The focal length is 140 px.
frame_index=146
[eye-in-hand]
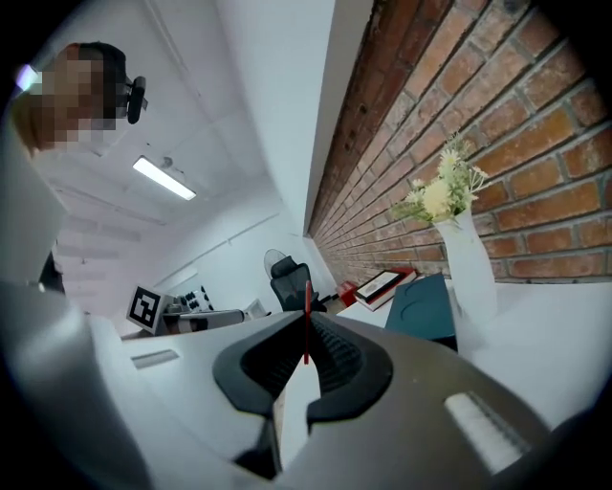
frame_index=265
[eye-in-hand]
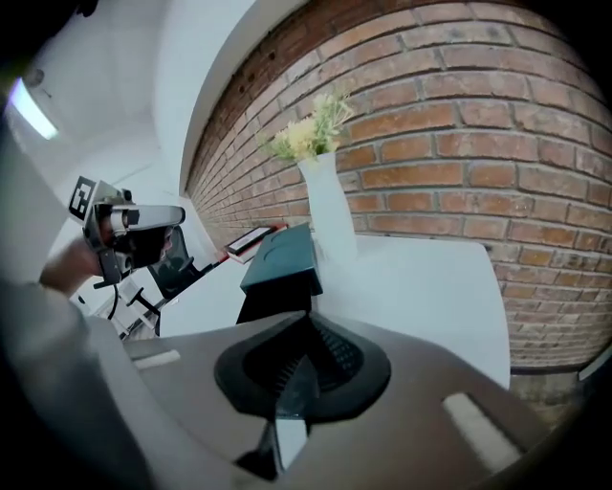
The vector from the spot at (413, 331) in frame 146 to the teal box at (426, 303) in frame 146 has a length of 8.6cm.
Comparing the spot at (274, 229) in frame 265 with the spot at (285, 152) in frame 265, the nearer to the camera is the spot at (285, 152) in frame 265.
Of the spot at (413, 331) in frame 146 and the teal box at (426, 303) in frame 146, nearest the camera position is the spot at (413, 331) in frame 146.
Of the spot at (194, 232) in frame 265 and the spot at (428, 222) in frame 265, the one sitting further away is the spot at (194, 232) in frame 265.
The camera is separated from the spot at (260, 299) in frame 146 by 279.6cm.
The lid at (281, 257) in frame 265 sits 30.9cm from the camera.
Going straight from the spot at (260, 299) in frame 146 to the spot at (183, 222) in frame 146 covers 263.1cm.
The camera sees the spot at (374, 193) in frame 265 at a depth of 33.8cm.
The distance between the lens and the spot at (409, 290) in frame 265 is 21.2cm.
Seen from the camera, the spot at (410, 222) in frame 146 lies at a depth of 44.7cm.
